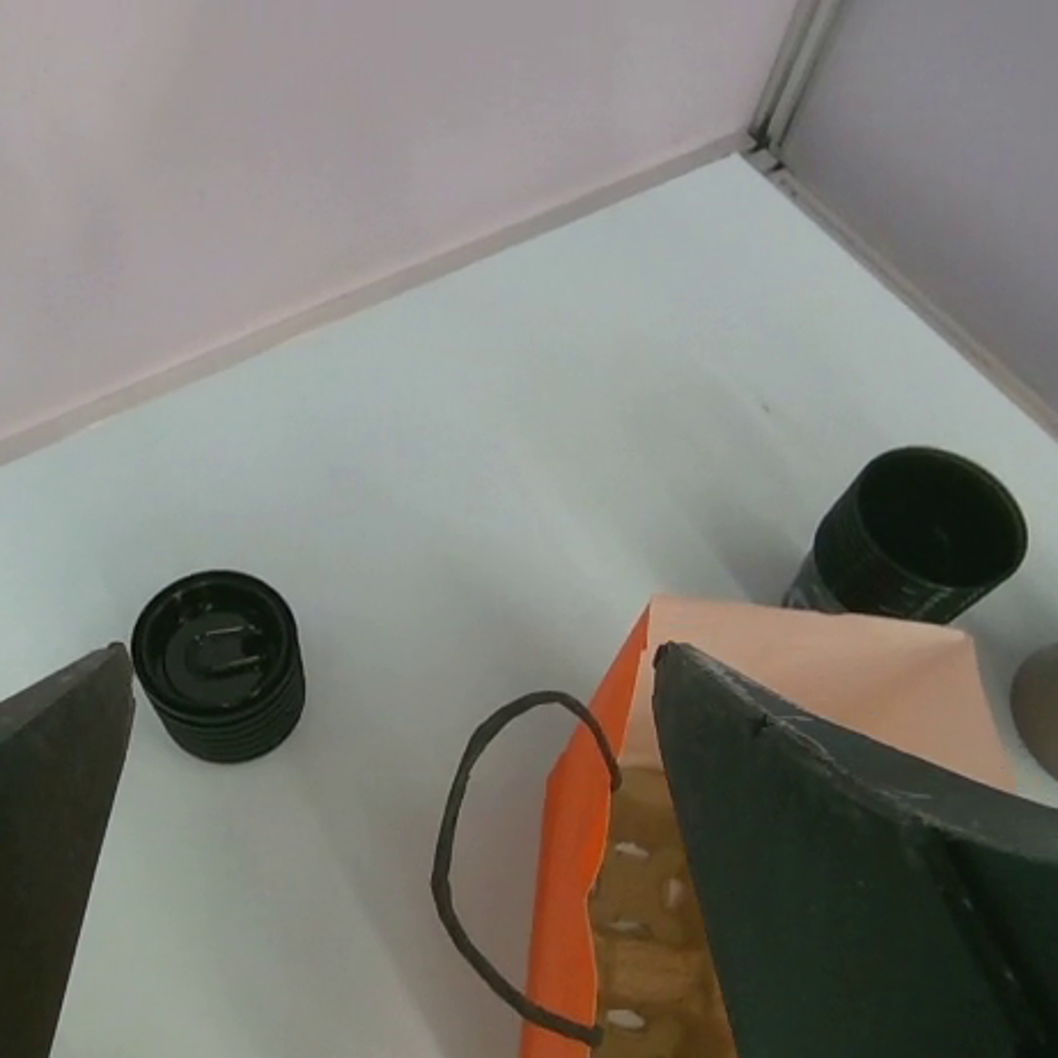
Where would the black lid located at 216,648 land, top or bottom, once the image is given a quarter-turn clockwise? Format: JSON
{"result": "top"}
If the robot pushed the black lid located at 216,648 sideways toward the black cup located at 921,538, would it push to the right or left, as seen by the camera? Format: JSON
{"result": "right"}
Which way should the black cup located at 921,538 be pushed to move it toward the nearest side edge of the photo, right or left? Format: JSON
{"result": "right"}
